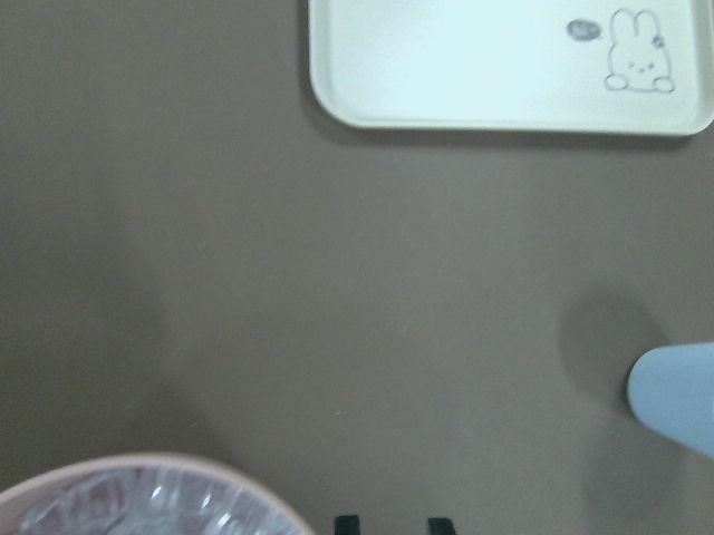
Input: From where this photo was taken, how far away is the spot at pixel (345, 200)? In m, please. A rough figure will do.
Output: That's 0.33 metres.
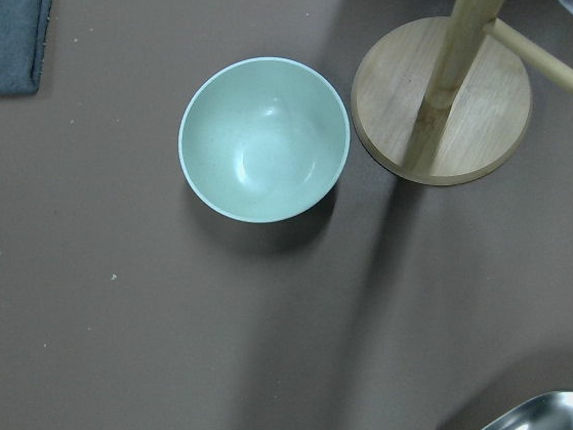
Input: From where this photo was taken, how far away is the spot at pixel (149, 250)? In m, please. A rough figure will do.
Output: That's 0.42 metres.
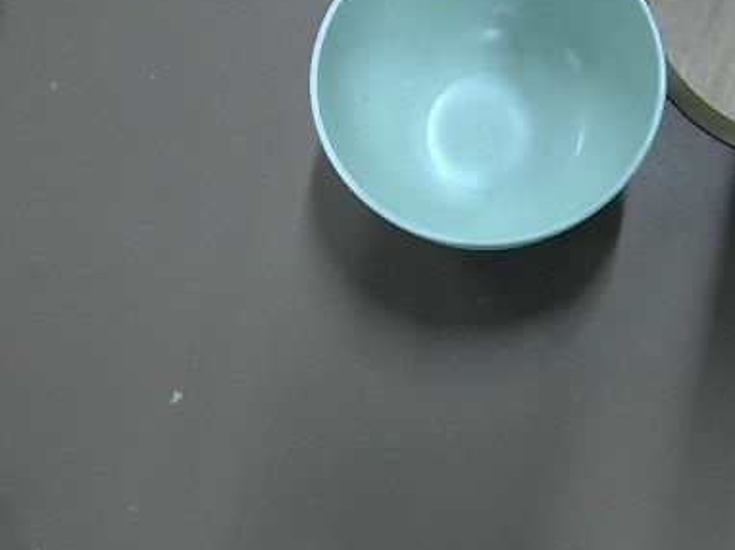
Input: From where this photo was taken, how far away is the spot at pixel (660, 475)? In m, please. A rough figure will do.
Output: That's 0.34 metres.
